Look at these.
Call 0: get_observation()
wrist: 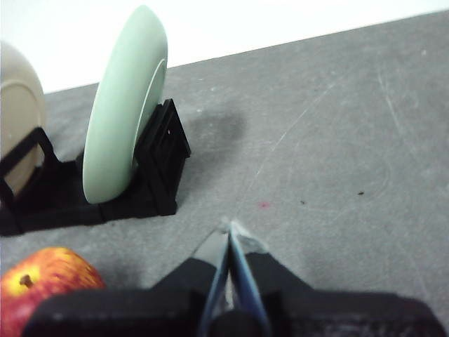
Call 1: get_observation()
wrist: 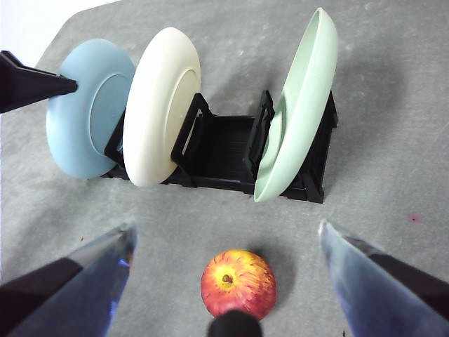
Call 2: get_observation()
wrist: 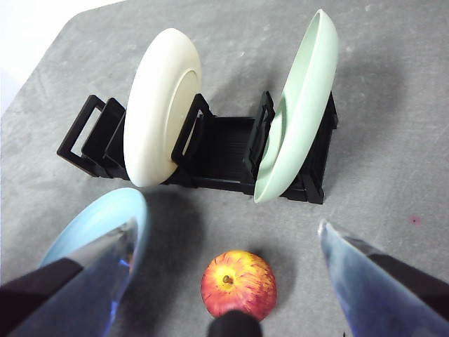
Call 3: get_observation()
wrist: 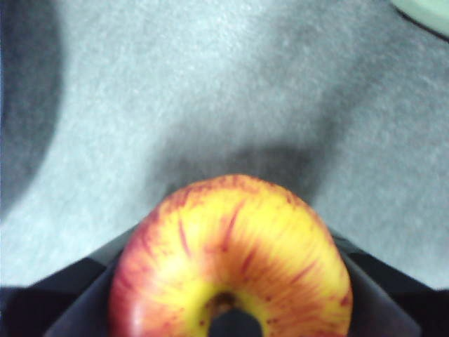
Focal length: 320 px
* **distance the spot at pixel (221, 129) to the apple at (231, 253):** 7 cm
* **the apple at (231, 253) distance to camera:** 7 cm
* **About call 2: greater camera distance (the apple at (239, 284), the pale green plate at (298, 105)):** The apple
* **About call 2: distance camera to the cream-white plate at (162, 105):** 33 cm
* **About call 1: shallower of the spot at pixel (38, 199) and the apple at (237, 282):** The apple at (237, 282)
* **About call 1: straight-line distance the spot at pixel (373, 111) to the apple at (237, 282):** 27 cm
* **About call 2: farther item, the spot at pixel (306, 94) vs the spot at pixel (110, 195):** The spot at pixel (110, 195)
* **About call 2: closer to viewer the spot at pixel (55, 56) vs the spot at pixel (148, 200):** The spot at pixel (148, 200)
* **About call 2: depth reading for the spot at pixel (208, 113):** 46 cm
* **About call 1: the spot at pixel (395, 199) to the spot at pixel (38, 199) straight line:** 58 cm
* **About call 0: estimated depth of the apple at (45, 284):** 20 cm
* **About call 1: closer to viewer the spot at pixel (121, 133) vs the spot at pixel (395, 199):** The spot at pixel (395, 199)
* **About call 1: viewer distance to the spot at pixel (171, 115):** 35 cm
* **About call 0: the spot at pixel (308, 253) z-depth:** 25 cm
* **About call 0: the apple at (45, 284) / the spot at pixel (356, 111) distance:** 37 cm
